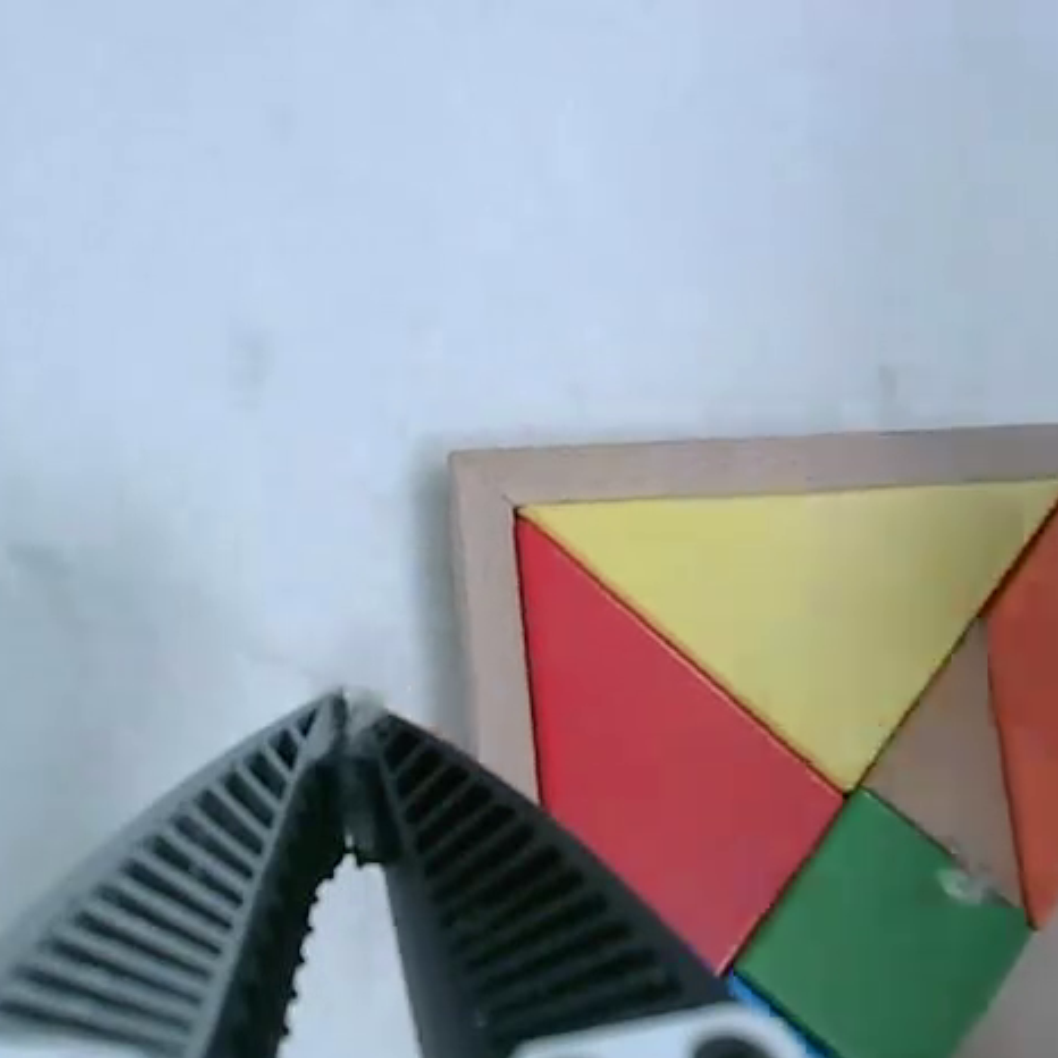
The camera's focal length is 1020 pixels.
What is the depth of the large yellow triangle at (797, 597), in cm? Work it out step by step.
Physical span ≈ 4.1 cm
Edge pixels: (793, 494), (805, 755)
Apparent span = √((805 - 793)² + (755 - 494)²) = 261 px
Depth = focal length × physical span / apparent span = 1020 × 4.1 / 261 = 16.0 cm
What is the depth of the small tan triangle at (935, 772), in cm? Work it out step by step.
Physical span ≈ 2.2 cm
Edge pixels: (865, 782), (1000, 763)
Apparent span = √((1000 - 865)² + (782 - 763)²) = 136 px
Depth = focal length × physical span / apparent span = 1020 × 2.2 / 136 = 16.5 cm
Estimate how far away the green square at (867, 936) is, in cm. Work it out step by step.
Physical span ≈ 3.4 cm
Edge pixels: (792, 884), (978, 1014)
Apparent span = √((978 - 792)² + (1014 - 884)²) = 227 px
Depth = focal length × physical span / apparent span = 1020 × 3.4 / 227 = 15.3 cm
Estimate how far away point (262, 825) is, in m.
0.108
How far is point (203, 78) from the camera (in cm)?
17.8
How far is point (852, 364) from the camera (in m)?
0.182
